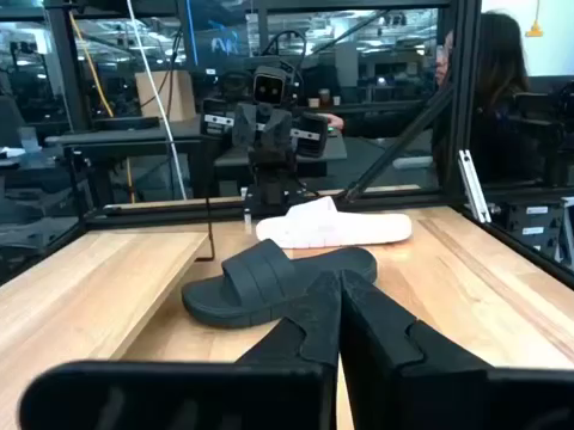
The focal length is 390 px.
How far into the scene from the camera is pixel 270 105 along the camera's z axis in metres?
0.595

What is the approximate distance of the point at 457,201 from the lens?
2.518ft

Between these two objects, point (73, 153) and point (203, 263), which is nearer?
point (203, 263)

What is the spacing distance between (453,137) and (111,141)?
0.873 meters

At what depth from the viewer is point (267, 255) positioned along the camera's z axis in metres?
0.451

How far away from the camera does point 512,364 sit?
13.33 inches

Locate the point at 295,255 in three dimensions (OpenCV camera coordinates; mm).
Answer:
(14, 62, 601)

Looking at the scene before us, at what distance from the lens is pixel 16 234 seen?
121.44 inches

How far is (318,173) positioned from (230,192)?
0.248m

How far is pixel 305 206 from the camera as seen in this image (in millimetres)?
660

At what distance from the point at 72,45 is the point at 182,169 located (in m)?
0.471

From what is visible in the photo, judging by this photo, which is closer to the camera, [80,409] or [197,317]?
[80,409]

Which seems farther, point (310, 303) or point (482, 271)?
point (482, 271)

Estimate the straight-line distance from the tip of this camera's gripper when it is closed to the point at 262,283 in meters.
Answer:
0.320

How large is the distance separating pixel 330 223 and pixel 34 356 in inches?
16.68

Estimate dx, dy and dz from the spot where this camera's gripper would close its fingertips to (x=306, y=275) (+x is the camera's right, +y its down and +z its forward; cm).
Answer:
(0.9, 5.1, 34.9)

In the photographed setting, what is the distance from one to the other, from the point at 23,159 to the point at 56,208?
3.372 feet

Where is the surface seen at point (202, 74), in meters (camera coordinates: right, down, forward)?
(-0.220, -0.368, 1.025)

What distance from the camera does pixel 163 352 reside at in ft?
1.280

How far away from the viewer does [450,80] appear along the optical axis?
2.338 ft

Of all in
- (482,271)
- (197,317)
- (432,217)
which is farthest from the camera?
(432,217)

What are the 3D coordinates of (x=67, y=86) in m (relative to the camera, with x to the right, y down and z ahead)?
(-0.627, -0.368, 1.128)

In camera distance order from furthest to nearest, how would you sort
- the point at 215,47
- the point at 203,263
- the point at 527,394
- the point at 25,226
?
the point at 25,226 > the point at 215,47 > the point at 203,263 > the point at 527,394

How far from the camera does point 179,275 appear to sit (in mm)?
463

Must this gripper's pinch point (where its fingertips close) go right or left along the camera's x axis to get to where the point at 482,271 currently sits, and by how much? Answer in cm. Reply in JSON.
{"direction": "right", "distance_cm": 24.8}

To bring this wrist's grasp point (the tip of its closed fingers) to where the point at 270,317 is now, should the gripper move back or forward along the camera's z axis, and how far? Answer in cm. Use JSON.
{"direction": "forward", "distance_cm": 31.5}

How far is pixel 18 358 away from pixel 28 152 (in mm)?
2277
